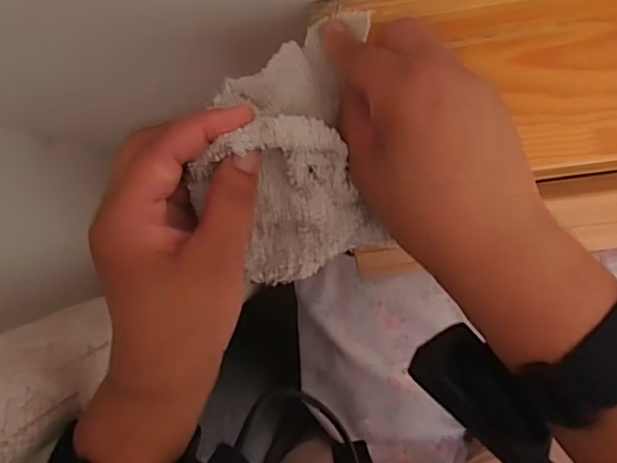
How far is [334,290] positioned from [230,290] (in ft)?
1.63

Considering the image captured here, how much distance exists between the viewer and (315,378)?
0.77m

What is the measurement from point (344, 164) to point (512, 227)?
0.08 metres

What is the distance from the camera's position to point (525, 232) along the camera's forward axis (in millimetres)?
225

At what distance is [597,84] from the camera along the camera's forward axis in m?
0.32

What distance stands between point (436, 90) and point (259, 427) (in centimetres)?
63.9

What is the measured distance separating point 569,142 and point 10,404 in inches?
12.57

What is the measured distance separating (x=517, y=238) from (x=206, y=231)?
128 millimetres

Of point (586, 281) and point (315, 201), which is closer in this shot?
point (586, 281)

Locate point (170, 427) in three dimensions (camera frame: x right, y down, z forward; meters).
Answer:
(-0.060, 0.082, 0.256)

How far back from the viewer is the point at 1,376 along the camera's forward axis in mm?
257

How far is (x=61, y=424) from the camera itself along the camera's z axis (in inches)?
11.11

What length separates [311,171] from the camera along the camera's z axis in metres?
0.26

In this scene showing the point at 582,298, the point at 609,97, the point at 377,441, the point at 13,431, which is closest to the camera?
the point at 582,298

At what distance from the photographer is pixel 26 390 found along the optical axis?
10.33 inches

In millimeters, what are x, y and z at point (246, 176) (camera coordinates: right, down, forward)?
(-29, -26, 255)

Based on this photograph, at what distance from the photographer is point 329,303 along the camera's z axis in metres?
0.74

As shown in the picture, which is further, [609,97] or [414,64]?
[609,97]

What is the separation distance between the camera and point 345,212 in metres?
0.27

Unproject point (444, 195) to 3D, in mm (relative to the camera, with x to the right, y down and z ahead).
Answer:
(54, -16, 224)

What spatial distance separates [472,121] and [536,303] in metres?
0.07

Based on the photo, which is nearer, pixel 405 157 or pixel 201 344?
pixel 405 157

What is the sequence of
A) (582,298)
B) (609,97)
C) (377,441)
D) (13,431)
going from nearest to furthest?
(582,298), (13,431), (609,97), (377,441)
